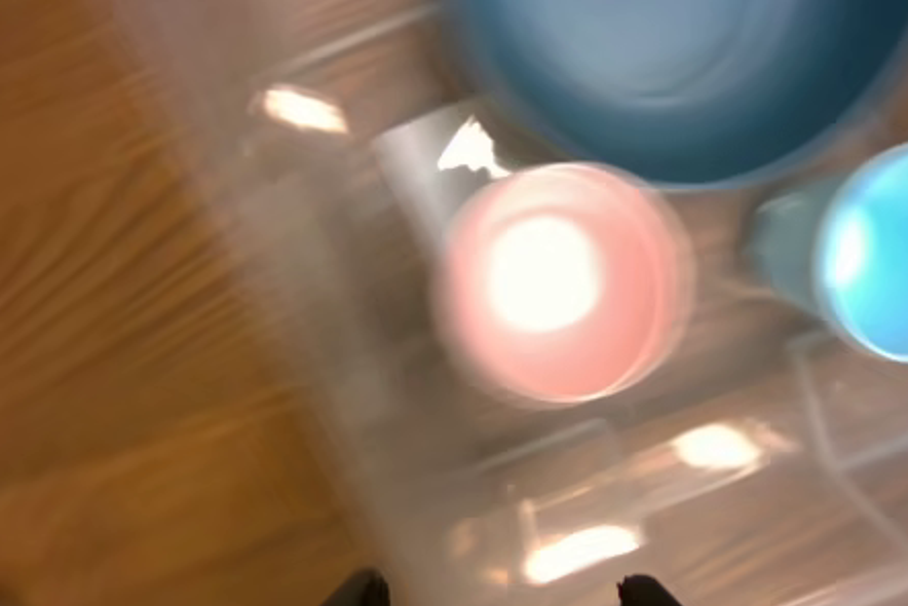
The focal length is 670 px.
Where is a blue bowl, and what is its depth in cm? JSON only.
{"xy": [683, 85], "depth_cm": 27.7}
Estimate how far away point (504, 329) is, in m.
0.218
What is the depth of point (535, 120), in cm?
24.2
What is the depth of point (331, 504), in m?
0.346
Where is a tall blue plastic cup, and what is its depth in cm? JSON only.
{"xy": [898, 247], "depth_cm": 28.8}
